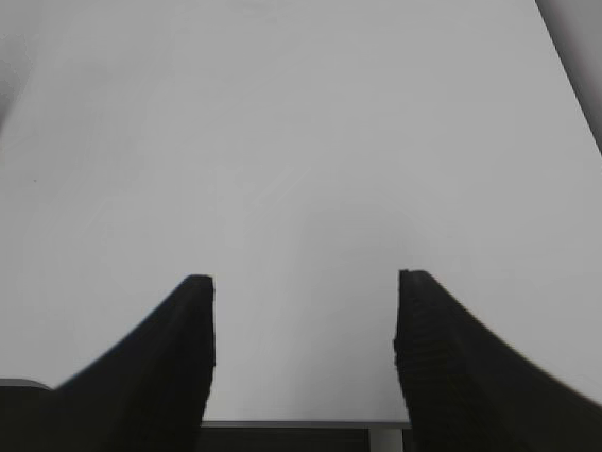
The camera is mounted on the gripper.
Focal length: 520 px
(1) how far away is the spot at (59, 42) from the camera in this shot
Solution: 542 millimeters
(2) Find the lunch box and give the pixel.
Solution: I can't find the lunch box in this picture.
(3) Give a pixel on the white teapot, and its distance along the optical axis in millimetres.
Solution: This photo doesn't show any white teapot.
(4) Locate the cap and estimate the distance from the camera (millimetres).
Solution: No cap in view, so I can't say.
